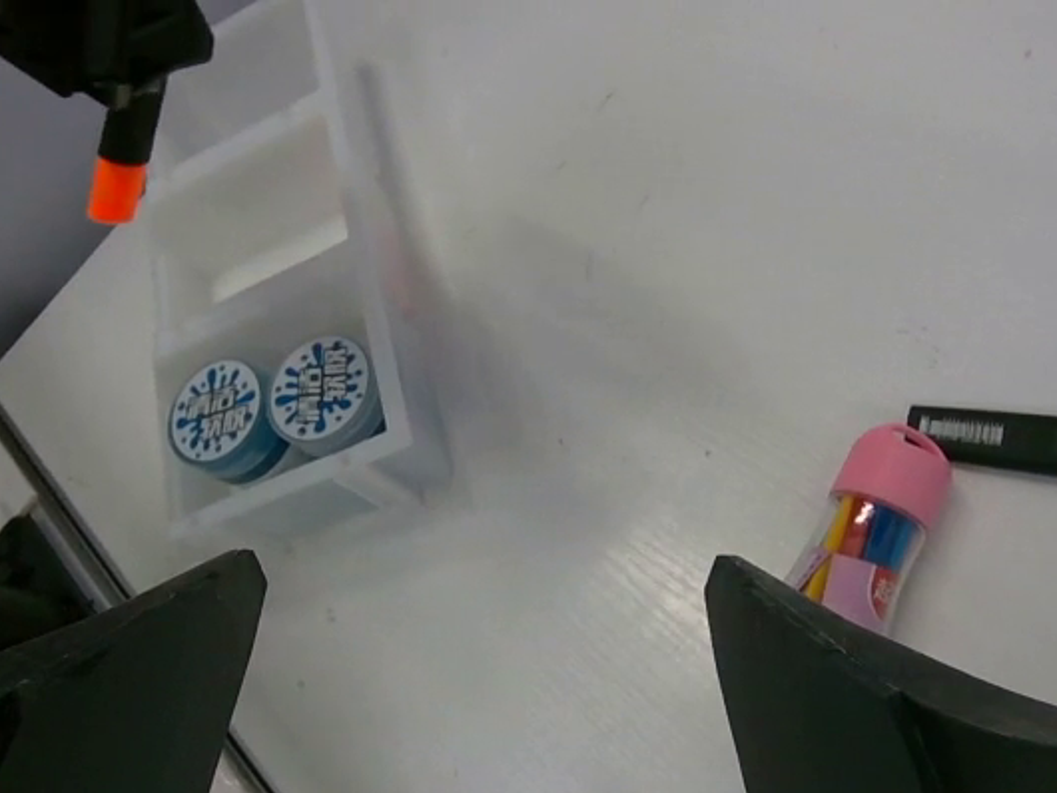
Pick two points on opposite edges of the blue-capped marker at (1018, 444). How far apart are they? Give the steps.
Real size ~ 2.5 cm
Edge pixels: (1016, 471), (1022, 414)
Size in the image = sqrt((1022 - 1016)**2 + (471 - 414)**2) = 57 px
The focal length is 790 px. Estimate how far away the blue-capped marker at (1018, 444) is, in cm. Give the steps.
Distance from the camera = focal length * real size / size in the image = 790 * 2.5 / 57 = 34.6 cm
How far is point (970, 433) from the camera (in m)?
0.342
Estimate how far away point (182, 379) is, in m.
0.450
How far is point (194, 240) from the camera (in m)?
0.525
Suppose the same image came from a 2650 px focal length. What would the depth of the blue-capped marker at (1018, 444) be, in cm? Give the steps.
Distance from the camera = focal length * real size / size in the image = 2650 * 2.5 / 57 = 116.2 cm
